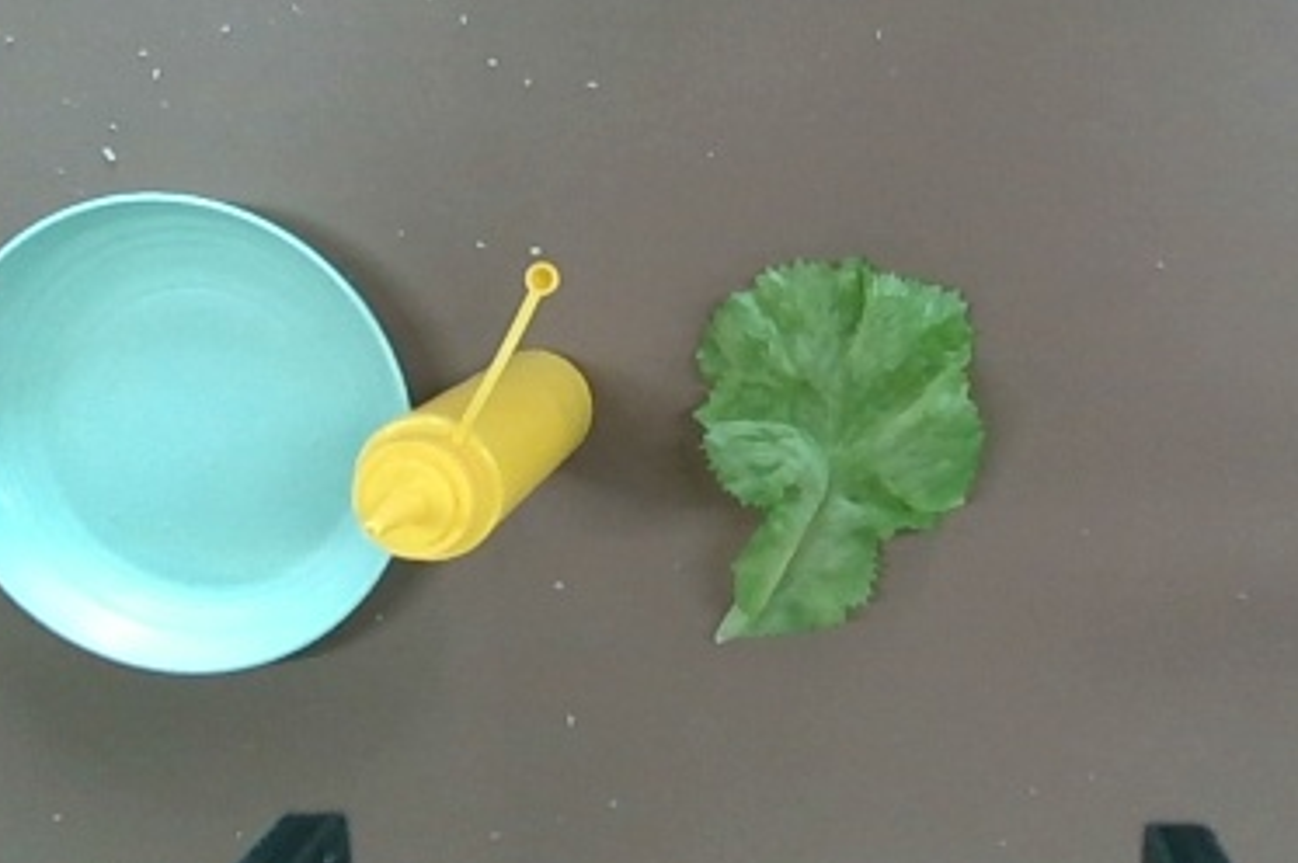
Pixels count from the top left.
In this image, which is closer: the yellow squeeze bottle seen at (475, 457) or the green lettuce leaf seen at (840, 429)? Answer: yellow squeeze bottle
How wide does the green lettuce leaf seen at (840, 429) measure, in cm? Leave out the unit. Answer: 10.9
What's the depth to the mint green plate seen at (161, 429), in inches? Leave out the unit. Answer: 22.1
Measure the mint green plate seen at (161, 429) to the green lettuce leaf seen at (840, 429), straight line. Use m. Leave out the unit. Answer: 0.285
